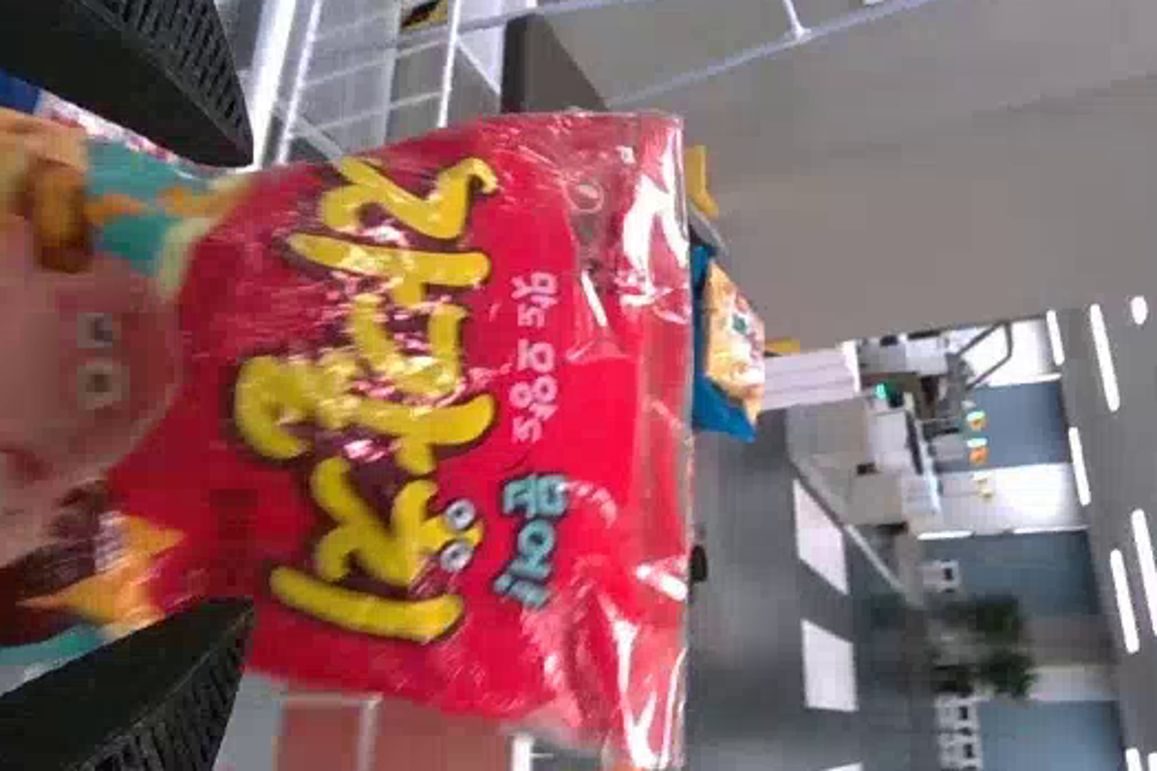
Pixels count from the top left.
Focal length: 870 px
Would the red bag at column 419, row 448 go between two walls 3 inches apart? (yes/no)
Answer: no
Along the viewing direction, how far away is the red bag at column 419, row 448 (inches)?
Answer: 7.6
